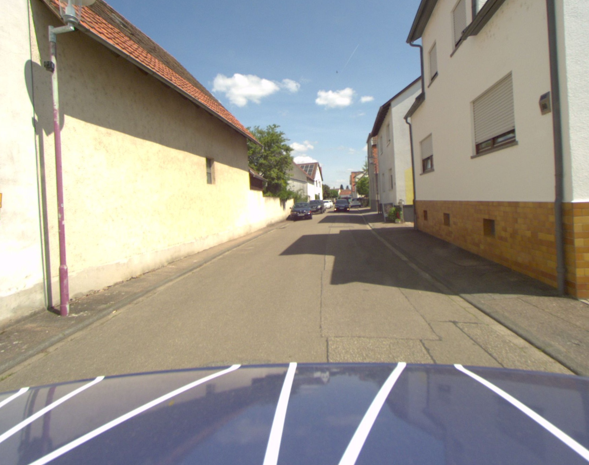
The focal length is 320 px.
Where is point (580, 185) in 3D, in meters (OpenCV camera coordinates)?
(3.75, -0.62, 4.18)

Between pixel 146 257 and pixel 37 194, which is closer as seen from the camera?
pixel 37 194

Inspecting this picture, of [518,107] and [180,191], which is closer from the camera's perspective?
[518,107]

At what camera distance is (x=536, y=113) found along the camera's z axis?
487 cm

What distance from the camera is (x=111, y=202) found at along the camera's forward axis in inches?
261

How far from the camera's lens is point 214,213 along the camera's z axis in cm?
1187

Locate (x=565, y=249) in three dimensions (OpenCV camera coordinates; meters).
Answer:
(3.70, 0.22, 4.45)

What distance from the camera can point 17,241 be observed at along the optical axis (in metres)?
4.68

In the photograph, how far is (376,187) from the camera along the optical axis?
32085mm

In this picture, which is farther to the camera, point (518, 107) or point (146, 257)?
point (146, 257)

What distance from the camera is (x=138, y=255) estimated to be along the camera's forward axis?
7.46 m

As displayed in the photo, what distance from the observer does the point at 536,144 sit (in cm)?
494

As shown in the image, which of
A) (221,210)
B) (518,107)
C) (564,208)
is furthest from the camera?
(221,210)

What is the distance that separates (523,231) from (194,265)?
784 cm

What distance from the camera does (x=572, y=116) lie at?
4.15 m

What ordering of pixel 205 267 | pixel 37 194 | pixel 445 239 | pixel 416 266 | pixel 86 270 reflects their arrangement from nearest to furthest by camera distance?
pixel 37 194 → pixel 86 270 → pixel 416 266 → pixel 205 267 → pixel 445 239

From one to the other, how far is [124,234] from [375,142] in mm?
29060

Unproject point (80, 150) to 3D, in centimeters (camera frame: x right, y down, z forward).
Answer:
(-397, -153, 582)

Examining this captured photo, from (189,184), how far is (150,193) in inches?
81.2

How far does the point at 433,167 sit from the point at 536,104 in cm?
654

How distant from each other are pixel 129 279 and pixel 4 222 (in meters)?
2.92

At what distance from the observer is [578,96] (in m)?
4.06

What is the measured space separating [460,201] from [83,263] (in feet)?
28.9
